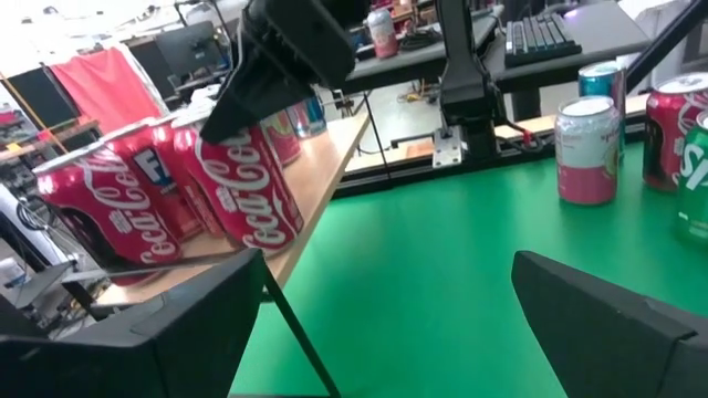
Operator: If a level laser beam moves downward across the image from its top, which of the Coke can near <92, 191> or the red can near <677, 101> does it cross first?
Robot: the red can
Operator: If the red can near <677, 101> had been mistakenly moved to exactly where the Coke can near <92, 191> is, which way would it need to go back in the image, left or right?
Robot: right
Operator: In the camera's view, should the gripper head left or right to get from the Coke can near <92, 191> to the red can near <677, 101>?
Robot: right
